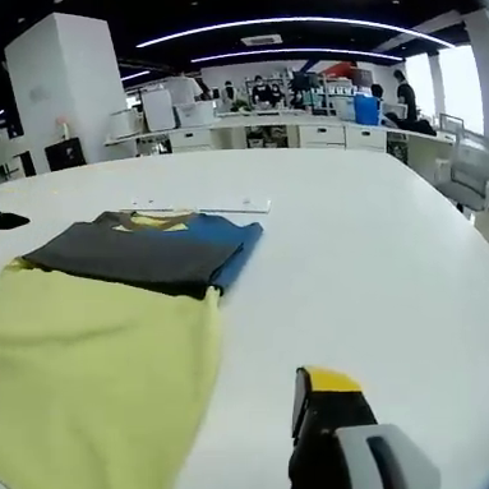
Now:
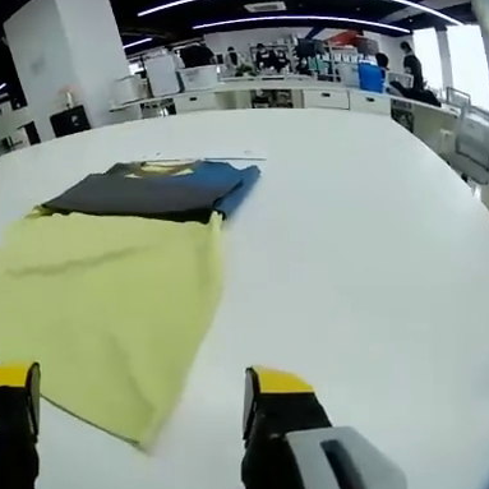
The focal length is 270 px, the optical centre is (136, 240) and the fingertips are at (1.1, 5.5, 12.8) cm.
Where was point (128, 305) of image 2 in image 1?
[108, 402]
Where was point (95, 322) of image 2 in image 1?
[70, 417]
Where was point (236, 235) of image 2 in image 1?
[235, 309]
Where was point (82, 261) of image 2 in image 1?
[61, 335]
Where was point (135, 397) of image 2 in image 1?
out of view
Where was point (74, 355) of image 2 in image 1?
[47, 453]
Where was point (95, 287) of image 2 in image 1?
[72, 374]
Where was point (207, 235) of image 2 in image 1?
[202, 314]
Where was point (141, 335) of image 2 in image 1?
[121, 440]
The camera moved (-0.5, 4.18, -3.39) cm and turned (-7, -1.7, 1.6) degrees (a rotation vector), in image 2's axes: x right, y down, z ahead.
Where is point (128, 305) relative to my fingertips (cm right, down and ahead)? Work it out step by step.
In image 1: (108, 402)
Lens distortion: too large to triangulate
Depth by eye ≈ 21.8 cm
Right of the camera ≈ -0.7 cm
Down from the camera ≈ 5.4 cm
Offset = (right, down, depth) - fingertips = (-0.7, 5.4, 21.8) - (1.1, 5.5, 12.8) = (-1.8, -0.1, 9.0) cm
Would closing now pinch that exact spot? no
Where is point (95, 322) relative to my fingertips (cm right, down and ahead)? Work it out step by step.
In image 1: (70, 417)
Lens distortion: too large to triangulate
Depth by eye ≈ 21.1 cm
Right of the camera ≈ -3.4 cm
Down from the camera ≈ 6.7 cm
Offset = (right, down, depth) - fingertips = (-3.4, 6.7, 21.1) - (1.1, 5.5, 12.8) = (-4.5, 1.2, 8.3) cm
Would closing now pinch that exact spot? no
